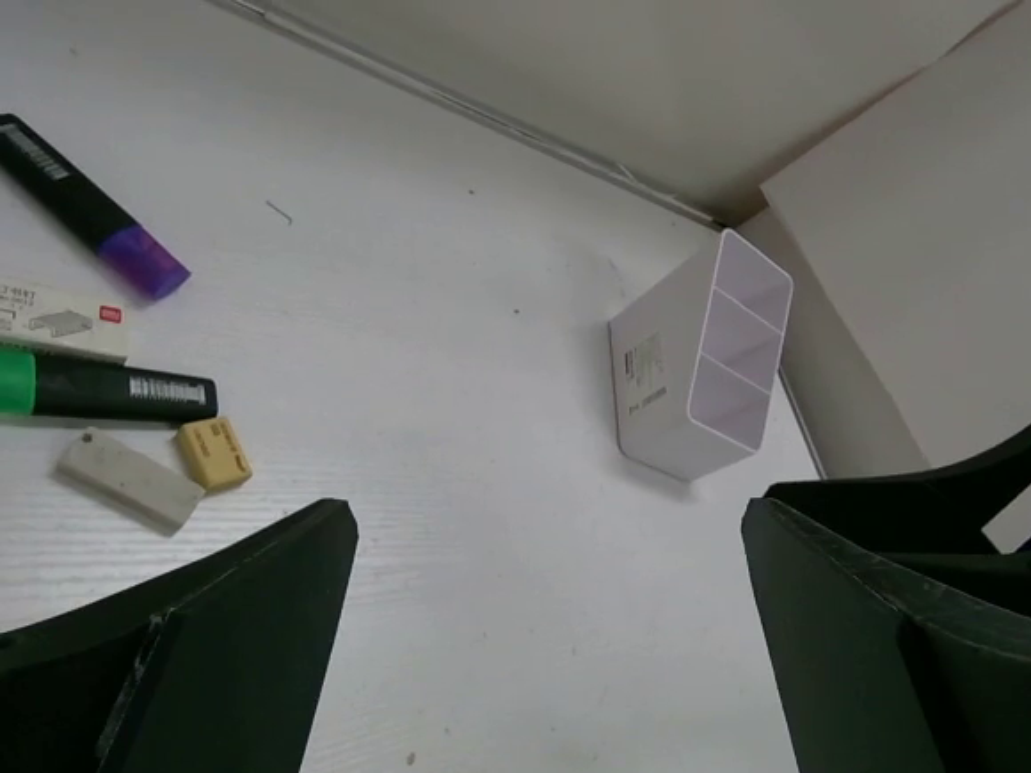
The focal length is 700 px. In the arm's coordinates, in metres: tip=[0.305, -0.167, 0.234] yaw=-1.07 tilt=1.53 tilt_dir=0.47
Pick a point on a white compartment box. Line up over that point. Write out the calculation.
White compartment box: at (697, 345)
Where the gripper would land: (207, 715)
Gap right in the image ~ 0.240 m
Gap up in the image ~ 0.287 m
Image right, in the arm's axes = (cos(yaw), sin(yaw)) = (cos(-1.07), sin(-1.07)) = (0.480, -0.877)
Image up, in the arm's axes = (-sin(yaw), cos(yaw)) = (0.877, 0.480)
Move = gap right * image right + gap up * image up = 0.240 * (0.480, -0.877) + 0.287 * (0.877, 0.480) = (0.367, -0.073) m
New position = tip + move = (0.305, -0.167) + (0.367, -0.073) = (0.672, -0.240) m
Length of the move = sqrt(0.367**2 + (-0.073)**2) = 0.374 m
Lined up to begin with (within 0.02 m)? 0.374 >= 0.02, so no
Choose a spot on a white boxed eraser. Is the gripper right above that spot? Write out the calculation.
White boxed eraser: at (41, 318)
Where the gripper would land: (207, 715)
Gap right in the image ~ -0.117 m
Gap up in the image ~ 0.140 m
Image right, in the arm's axes = (cos(yaw), sin(yaw)) = (cos(-1.07), sin(-1.07)) = (0.480, -0.877)
Image up, in the arm's axes = (-sin(yaw), cos(yaw)) = (0.877, 0.480)
Move = gap right * image right + gap up * image up = -0.117 * (0.480, -0.877) + 0.140 * (0.877, 0.480) = (0.067, 0.170) m
New position = tip + move = (0.305, -0.167) + (0.067, 0.170) = (0.372, 0.003) m
Length of the move = sqrt(0.067**2 + 0.170**2) = 0.183 m
Lined up (within 0.02 m)? 0.183 >= 0.02, so no
